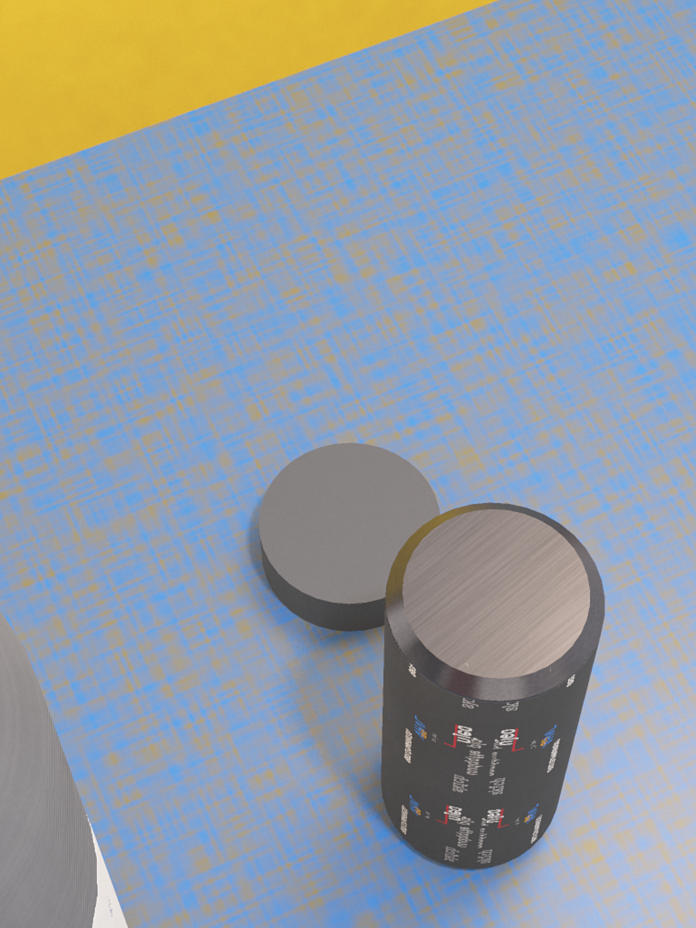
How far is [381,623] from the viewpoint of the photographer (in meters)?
0.612

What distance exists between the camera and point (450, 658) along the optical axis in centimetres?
46.3

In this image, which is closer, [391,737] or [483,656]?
[483,656]

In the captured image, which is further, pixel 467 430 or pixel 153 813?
pixel 467 430

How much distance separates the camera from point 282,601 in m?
0.616

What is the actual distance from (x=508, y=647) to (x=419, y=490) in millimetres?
155

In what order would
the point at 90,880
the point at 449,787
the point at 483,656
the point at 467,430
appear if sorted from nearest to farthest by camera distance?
the point at 90,880
the point at 483,656
the point at 449,787
the point at 467,430

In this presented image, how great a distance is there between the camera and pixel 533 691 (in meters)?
0.462

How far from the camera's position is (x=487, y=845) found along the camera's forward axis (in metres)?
0.553

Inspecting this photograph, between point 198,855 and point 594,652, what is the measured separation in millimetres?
163

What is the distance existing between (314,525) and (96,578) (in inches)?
2.87

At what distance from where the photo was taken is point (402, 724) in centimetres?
50.5

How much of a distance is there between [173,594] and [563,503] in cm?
12.9

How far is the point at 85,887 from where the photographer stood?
1.305ft

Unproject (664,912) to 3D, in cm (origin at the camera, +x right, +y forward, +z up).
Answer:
(9.2, 56.9, -13.0)

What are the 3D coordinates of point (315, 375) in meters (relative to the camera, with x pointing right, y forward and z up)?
(-0.011, 0.660, 0.030)

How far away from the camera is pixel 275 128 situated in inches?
28.03
